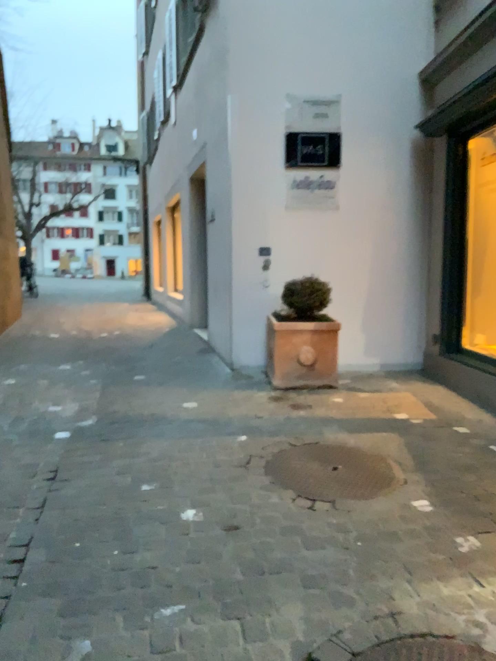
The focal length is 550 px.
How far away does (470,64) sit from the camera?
4016 millimetres

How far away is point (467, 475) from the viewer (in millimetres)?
2781

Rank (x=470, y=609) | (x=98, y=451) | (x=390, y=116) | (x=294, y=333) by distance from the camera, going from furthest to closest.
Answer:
(x=390, y=116) → (x=294, y=333) → (x=98, y=451) → (x=470, y=609)

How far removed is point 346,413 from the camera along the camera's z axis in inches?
152

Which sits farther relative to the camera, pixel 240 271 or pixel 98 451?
pixel 240 271

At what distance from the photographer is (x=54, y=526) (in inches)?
93.4

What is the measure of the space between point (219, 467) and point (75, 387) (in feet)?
6.65

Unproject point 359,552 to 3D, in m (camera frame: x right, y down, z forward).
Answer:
(0.44, 0.90, 2.15)

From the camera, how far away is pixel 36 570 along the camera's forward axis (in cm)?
207

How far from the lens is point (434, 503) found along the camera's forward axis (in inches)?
99.1

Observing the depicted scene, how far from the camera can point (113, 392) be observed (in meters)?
4.40

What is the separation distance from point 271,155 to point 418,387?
94.7 inches

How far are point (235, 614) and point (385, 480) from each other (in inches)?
48.4

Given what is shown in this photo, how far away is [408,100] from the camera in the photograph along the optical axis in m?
4.95

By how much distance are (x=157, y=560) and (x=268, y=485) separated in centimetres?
79

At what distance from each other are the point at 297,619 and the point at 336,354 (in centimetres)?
306

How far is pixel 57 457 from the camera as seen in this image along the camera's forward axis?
3139 millimetres

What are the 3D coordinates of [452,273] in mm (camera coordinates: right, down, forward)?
(1719, -415, 4609)

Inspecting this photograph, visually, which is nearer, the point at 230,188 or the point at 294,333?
the point at 294,333

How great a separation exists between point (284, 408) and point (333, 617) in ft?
7.28

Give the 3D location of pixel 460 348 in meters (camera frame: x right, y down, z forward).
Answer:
(1.78, 0.21, 4.60)

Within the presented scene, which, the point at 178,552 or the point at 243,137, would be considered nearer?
the point at 178,552

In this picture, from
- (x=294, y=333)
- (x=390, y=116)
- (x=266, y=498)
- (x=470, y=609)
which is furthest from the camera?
(x=390, y=116)
